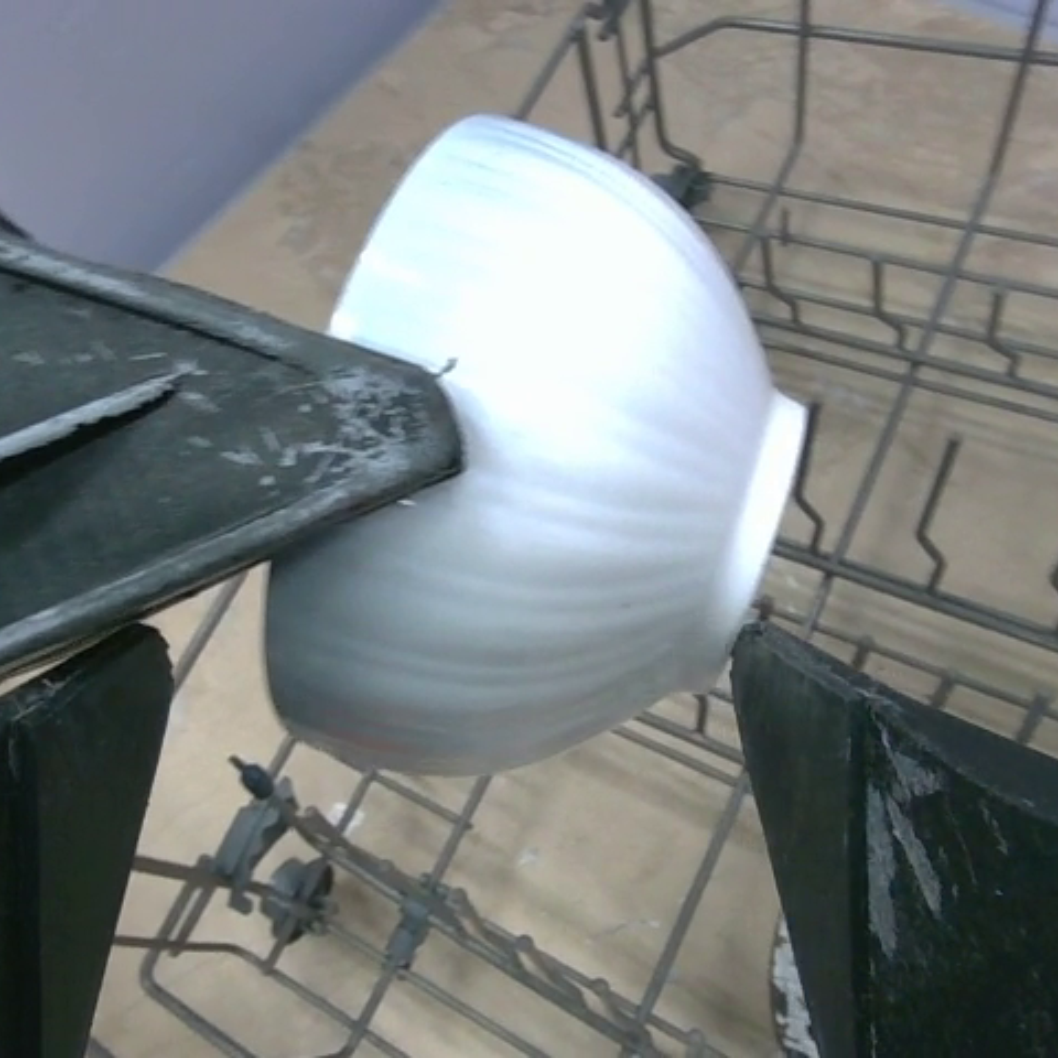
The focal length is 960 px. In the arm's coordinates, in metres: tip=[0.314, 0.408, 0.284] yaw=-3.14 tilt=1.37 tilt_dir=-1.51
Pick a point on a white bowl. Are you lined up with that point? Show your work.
White bowl: pixel (530, 600)
Spot straight below the gripper: (450, 642)
Error right in the image: about 0.018 m
Error up in the image: about -0.003 m
Image right, in the arm's axes = (cos(yaw), sin(yaw)) = (cos(-3.14), sin(-3.14)) = (-1.000, -0.002)
Image up, in the arm's axes = (-sin(yaw), cos(yaw)) = (0.002, -1.000)
Move = error right * image right + error up * image up = 0.018 * (-1.000, -0.002) + (-0.003) * (0.002, -1.000) = (-0.018, 0.003) m
New position = tip + move = (0.314, 0.408) + (-0.018, 0.003) = (0.296, 0.411) m
Length of the move = sqrt((-0.018)^2 + 0.003^2) = 0.018 m
Lined up (within 0.02 m)? 0.018 < 0.02, so yes
